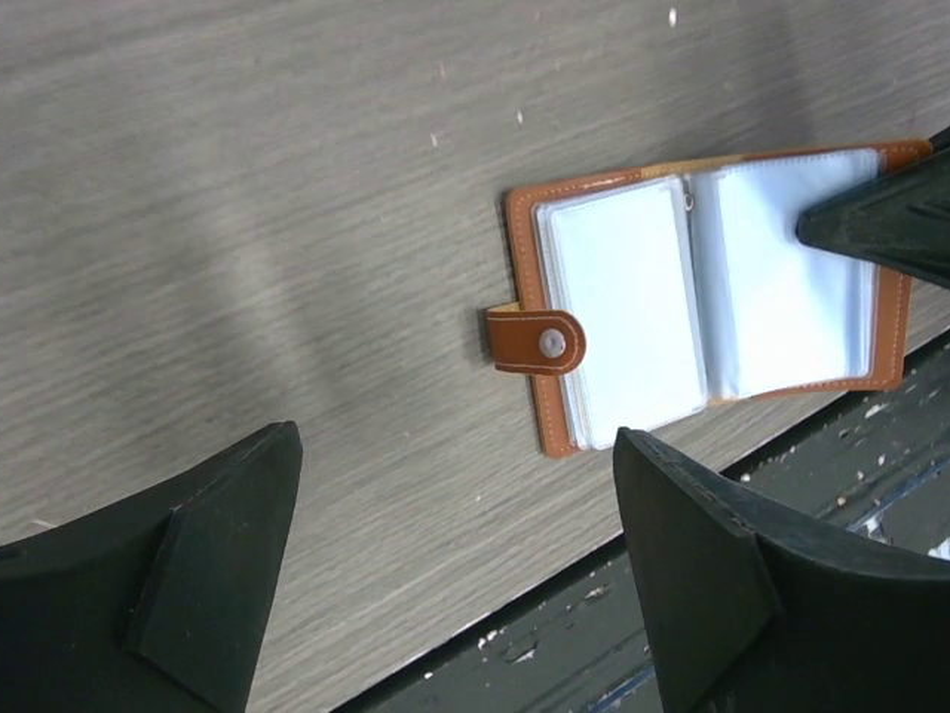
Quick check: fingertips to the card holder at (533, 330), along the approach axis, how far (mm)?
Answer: roughly 63 mm
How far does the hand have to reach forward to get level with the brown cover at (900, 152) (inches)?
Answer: roughly 4.4 in
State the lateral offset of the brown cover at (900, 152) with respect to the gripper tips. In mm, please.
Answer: right 153 mm
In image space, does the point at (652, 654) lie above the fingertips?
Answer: no
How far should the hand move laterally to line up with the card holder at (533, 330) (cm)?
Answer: right 2.6 cm
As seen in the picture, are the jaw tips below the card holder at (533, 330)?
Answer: yes
